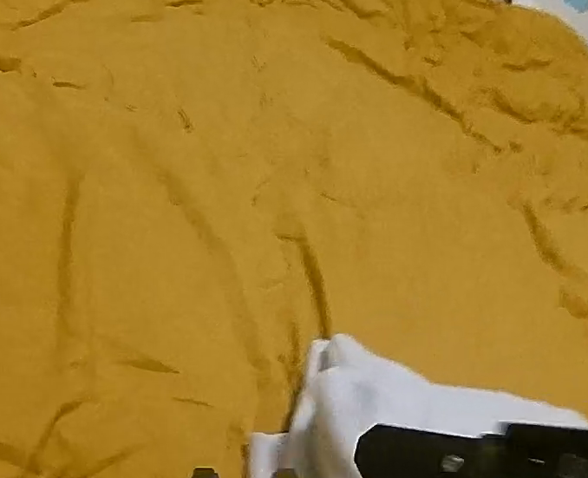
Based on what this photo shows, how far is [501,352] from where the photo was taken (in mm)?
485

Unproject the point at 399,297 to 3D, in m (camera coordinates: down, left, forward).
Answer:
(0.042, -0.079, 0.476)

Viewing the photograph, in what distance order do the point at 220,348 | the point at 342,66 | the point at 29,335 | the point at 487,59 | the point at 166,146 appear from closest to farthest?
the point at 29,335 < the point at 220,348 < the point at 166,146 < the point at 342,66 < the point at 487,59

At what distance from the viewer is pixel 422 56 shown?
120.5cm

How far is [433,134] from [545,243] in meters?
0.216

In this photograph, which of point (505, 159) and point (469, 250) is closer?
point (469, 250)

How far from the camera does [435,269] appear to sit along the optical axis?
0.536 meters

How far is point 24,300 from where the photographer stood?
29.9 cm

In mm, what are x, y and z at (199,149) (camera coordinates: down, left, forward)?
(-71, 73, 503)

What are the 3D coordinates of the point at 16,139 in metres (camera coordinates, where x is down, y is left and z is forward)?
(-0.071, 0.183, 0.399)

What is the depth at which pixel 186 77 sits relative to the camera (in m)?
0.614

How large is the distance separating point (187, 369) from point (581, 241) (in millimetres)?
620

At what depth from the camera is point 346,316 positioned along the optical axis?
42.5 centimetres

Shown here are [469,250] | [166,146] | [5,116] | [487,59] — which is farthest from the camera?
[487,59]

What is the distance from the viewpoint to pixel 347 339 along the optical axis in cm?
35.0

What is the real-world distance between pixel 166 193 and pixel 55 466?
228mm

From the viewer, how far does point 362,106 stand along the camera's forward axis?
31.07 inches

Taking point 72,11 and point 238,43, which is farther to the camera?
point 238,43

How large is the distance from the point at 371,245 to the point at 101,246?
0.761 ft

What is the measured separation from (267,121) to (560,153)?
62.9 centimetres

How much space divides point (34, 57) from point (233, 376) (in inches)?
13.40

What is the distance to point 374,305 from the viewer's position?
0.451 m

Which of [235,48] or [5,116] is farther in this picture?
[235,48]
